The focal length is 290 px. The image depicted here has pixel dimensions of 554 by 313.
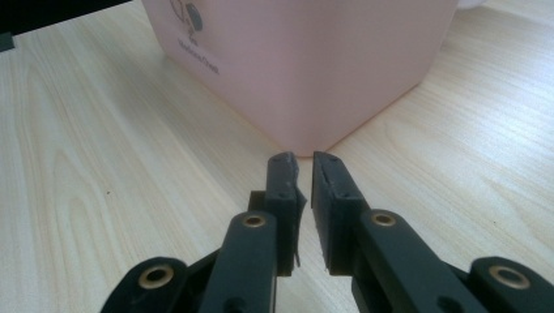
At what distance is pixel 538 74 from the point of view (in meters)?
0.223

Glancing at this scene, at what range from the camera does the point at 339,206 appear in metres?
0.074

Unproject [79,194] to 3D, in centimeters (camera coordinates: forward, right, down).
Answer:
(17.2, -12.1, 2.4)

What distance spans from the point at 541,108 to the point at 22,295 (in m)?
0.330

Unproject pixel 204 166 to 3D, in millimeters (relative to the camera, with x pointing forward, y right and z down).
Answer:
(182, -46, 6)

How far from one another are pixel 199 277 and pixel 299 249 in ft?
0.288

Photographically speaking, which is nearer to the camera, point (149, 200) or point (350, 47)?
point (350, 47)

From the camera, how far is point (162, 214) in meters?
0.160

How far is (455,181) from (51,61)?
36.6 cm

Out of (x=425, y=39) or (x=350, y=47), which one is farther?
(x=425, y=39)

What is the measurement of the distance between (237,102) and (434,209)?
138 millimetres

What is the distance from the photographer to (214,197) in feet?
0.544

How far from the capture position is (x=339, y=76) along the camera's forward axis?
5.50 inches

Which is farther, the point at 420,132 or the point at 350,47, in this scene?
the point at 420,132

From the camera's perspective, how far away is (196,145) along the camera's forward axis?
19.4 cm

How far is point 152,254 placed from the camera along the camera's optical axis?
0.145 metres

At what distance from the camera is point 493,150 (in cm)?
17.7
